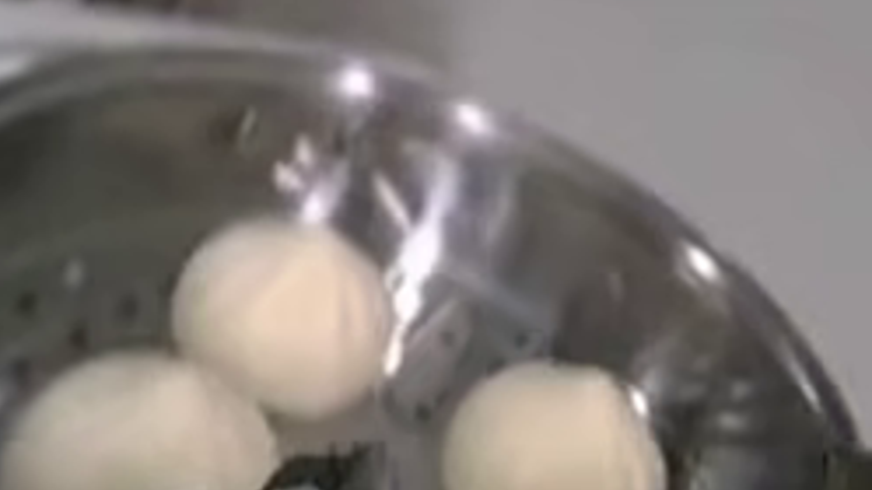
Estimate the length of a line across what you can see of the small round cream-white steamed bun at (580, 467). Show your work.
True size ≈ 7.2 cm
Opposite edges: (443, 467), (663, 467)
Size in the image = 663 - 443 = 220 px
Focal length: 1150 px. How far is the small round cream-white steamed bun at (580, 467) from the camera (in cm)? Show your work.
Distance = focal length · true size / size in the image = 1150 · 7.2 / 220 = 37.6 cm
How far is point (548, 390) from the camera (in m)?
0.378
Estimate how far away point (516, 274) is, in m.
0.437
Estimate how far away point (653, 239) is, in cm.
41.7
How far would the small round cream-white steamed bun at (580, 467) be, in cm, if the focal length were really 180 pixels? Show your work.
Distance = focal length · true size / size in the image = 180 · 7.2 / 220 = 5.9 cm
